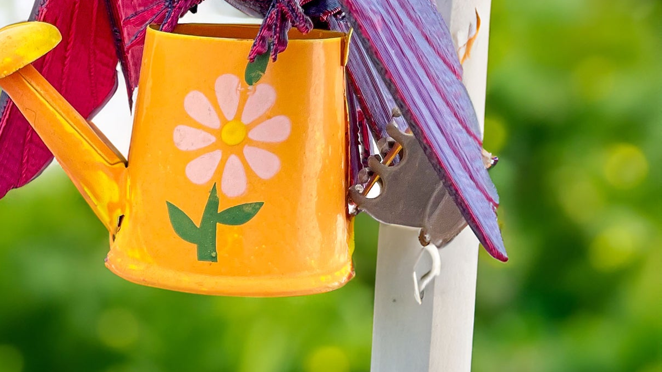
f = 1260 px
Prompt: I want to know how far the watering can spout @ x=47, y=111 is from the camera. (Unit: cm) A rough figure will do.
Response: 32 cm

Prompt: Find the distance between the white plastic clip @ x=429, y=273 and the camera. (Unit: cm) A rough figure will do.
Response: 34 cm

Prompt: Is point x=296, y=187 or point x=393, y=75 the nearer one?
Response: point x=393, y=75

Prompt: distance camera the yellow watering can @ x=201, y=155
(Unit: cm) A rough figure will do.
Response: 31 cm

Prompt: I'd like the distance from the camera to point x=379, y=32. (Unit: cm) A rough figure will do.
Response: 27 cm

